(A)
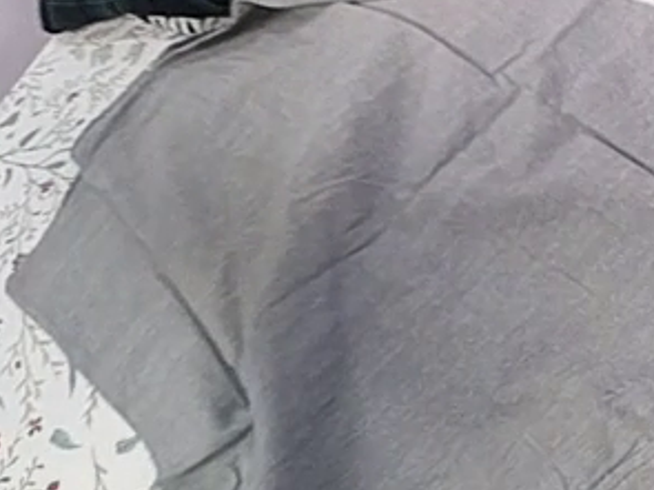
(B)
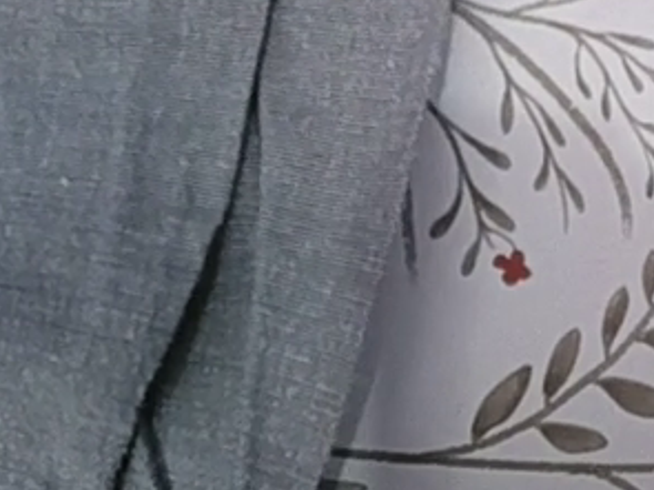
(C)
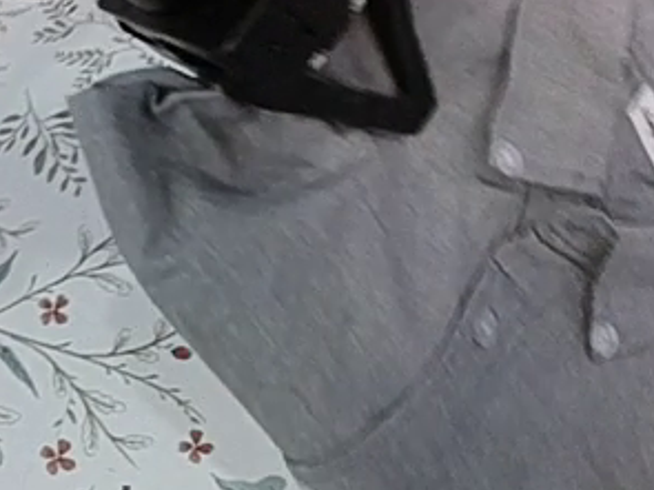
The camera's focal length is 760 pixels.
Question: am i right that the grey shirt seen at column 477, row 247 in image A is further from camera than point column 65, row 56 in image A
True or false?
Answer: False

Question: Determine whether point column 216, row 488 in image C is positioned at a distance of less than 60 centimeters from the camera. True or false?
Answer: True

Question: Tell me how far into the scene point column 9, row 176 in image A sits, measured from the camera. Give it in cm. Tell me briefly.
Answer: 67.5 centimeters or so.

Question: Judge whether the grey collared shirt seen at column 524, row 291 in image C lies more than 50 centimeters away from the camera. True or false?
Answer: False

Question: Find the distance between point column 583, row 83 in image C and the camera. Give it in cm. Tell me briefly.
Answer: About 29.8 centimeters from the camera.

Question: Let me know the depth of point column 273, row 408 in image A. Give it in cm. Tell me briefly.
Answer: Roughly 40.1 centimeters from the viewpoint.

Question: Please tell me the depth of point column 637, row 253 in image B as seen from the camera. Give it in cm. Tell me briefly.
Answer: It's 8.6 centimeters away.

